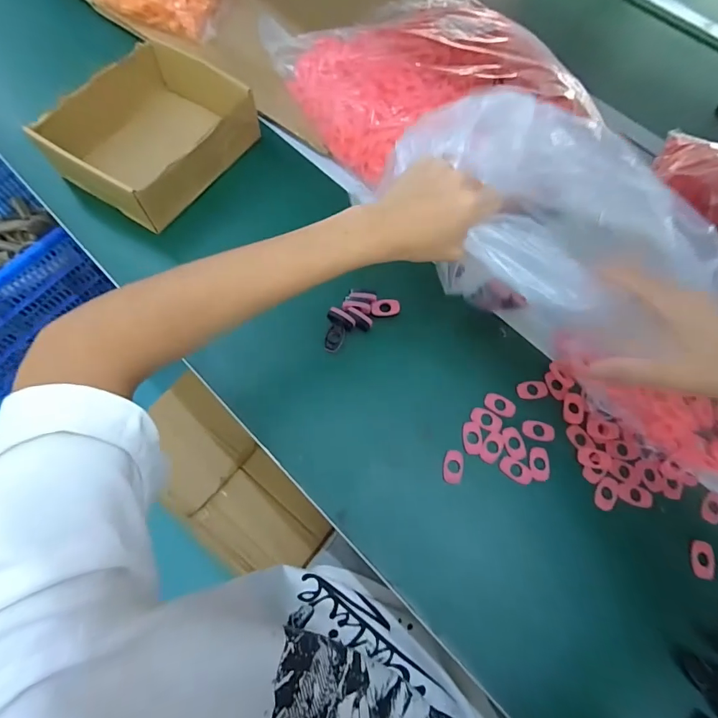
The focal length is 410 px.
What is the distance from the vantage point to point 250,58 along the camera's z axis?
0.624 metres

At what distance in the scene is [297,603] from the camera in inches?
18.86

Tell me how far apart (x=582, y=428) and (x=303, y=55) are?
594 mm

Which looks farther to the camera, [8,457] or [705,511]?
[705,511]

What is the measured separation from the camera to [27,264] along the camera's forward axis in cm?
103.4

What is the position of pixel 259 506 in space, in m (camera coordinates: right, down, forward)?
(-0.183, 0.270, 0.771)

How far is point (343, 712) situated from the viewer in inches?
13.13

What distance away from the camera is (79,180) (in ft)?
1.539

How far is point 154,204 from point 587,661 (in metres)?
0.640

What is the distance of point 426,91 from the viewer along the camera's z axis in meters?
0.499

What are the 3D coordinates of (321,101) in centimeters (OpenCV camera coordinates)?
(-5.1, -34.9, 55.4)

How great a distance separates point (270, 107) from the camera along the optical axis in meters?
0.644

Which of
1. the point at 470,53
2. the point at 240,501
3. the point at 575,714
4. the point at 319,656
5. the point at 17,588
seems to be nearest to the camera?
the point at 17,588

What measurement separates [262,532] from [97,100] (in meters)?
0.694

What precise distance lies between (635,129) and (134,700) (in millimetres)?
902

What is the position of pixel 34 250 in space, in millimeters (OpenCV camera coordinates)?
(-810, -273, 1037)

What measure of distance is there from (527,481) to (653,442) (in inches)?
5.68

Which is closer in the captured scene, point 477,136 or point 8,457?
point 8,457

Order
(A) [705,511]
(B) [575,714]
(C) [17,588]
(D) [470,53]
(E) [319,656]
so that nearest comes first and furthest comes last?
(C) [17,588]
(E) [319,656]
(B) [575,714]
(A) [705,511]
(D) [470,53]

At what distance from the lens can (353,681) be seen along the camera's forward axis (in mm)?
352

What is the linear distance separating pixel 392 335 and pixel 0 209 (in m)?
1.372

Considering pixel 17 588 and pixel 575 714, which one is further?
pixel 575 714

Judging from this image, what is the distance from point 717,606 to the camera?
378 mm
